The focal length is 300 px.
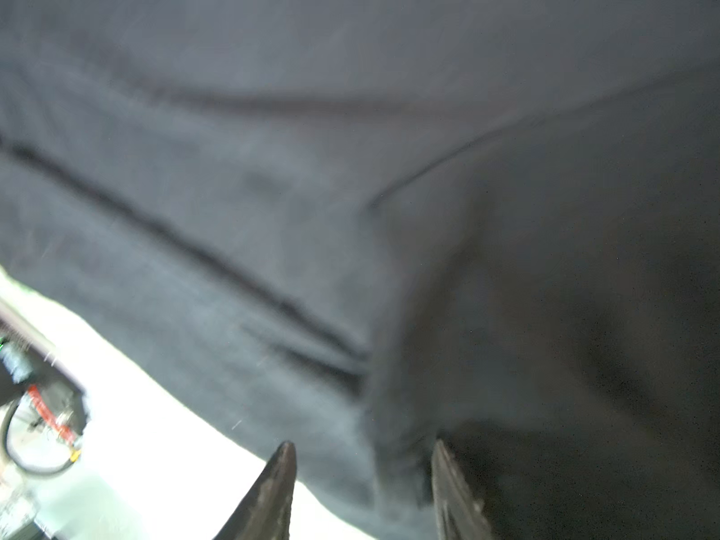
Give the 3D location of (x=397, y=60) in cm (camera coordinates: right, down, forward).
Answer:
(1.1, -5.7, 9.1)

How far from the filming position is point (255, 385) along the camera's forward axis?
0.16 metres

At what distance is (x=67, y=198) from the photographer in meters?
0.19

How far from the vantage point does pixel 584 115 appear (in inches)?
3.08

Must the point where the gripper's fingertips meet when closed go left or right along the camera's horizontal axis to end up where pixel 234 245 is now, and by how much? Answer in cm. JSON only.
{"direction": "left", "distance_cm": 5.6}

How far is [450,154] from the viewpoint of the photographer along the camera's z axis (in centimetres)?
9.0

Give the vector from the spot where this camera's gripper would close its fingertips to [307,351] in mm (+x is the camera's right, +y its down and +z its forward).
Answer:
(-24, -20, 45)

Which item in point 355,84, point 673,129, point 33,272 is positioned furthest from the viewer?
point 33,272

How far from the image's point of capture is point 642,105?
0.07 m

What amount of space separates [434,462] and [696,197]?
0.302 ft

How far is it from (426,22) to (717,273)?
0.317ft

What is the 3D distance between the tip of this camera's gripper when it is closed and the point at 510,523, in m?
0.07

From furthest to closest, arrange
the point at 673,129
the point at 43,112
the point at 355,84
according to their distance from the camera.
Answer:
the point at 43,112
the point at 355,84
the point at 673,129

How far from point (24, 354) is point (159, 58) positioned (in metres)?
0.34

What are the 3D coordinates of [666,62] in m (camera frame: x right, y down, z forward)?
(0.070, -0.044, 0.071)

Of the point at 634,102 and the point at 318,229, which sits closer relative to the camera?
the point at 634,102

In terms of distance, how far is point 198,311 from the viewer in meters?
0.17

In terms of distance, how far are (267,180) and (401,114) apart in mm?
55

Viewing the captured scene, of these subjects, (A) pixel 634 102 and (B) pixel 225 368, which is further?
(B) pixel 225 368

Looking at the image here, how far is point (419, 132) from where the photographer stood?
9.1cm

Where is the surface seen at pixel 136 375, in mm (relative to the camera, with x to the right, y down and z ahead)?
(-170, 75, 229)

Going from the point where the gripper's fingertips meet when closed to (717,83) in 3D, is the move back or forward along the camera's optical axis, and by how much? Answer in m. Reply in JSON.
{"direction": "back", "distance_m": 0.024}

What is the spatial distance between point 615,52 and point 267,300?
0.14 metres

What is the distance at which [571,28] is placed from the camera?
7.5cm

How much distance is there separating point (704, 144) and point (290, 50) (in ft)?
0.38

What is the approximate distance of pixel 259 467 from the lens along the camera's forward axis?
191 mm
